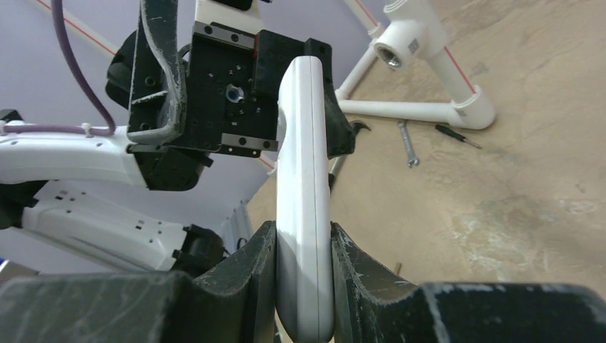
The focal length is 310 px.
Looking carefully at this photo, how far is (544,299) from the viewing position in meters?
0.032

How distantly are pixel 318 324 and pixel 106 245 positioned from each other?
1.439ft

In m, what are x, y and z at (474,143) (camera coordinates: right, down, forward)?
(0.191, -0.037, 0.357)

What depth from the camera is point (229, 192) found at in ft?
2.620

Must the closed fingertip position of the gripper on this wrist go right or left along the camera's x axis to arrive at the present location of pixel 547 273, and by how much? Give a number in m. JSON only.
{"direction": "right", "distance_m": 0.186}

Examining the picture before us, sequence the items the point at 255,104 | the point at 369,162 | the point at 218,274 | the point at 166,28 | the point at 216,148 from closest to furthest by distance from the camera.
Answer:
the point at 218,274
the point at 166,28
the point at 216,148
the point at 255,104
the point at 369,162

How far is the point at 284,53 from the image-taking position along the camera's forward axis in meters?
0.248

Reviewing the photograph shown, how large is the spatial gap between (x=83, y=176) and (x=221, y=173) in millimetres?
427

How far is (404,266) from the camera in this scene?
33.7 centimetres

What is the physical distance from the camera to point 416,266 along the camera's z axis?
325 millimetres

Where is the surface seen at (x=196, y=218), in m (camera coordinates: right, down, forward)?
(-0.287, 0.109, 0.794)

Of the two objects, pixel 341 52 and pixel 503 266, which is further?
pixel 341 52

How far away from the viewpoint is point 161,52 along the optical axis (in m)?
0.173

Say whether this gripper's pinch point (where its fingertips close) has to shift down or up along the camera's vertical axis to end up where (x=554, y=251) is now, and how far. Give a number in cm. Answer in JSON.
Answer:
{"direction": "down", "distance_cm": 3.3}

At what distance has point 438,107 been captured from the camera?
398 mm

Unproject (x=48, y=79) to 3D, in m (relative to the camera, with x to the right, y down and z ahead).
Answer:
(-0.494, -0.182, 0.583)

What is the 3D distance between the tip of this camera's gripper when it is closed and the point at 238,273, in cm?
6.7

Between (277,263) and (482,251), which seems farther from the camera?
(482,251)

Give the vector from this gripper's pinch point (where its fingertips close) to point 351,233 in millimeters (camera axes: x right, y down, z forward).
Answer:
(62, 54, 282)

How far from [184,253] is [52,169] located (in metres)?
0.198

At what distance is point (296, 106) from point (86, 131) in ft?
1.021

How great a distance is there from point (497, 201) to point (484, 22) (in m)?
0.328

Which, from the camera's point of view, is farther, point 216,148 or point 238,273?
point 216,148

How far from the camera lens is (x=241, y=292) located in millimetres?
62

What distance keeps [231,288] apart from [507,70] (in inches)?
17.40

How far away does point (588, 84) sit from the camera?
298 mm

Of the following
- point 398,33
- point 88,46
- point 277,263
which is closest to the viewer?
point 277,263
